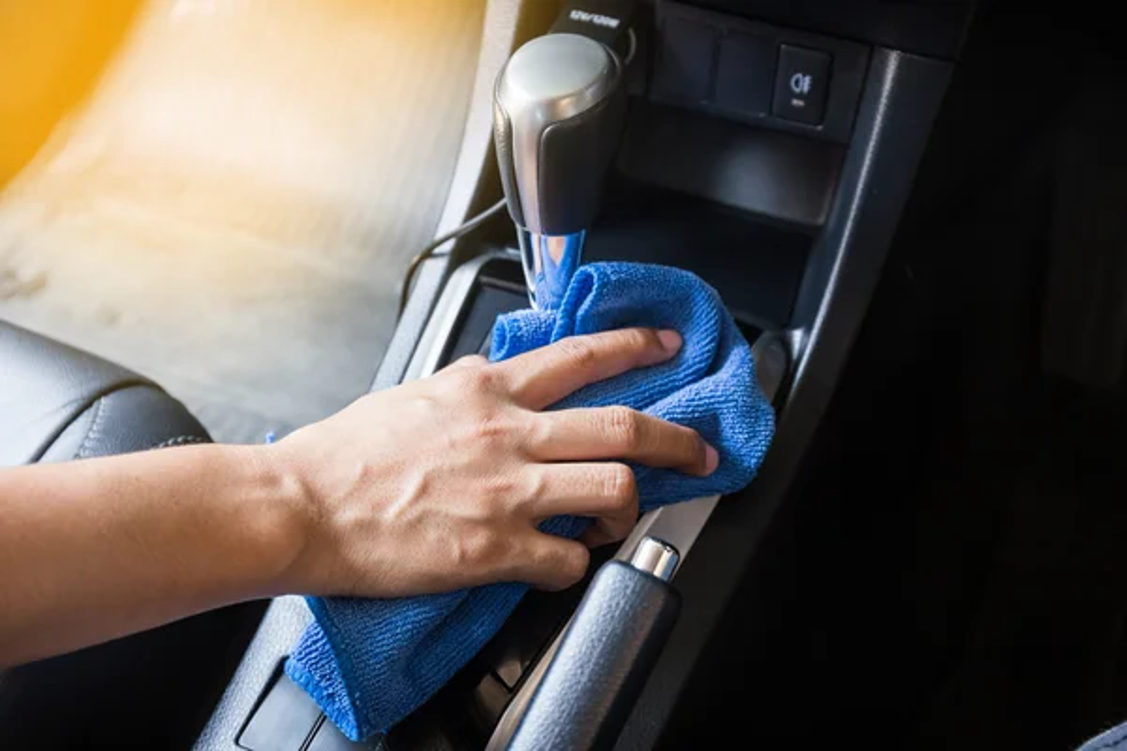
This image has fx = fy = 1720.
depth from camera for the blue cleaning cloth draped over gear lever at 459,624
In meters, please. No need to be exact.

0.78 meters.

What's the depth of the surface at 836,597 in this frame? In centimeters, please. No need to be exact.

112 centimeters.

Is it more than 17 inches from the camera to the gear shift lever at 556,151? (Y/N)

Y.

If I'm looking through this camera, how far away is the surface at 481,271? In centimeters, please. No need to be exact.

96 centimeters.

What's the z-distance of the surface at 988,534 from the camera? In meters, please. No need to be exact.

1.16 meters.

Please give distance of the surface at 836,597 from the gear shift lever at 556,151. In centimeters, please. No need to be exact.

44 centimeters.

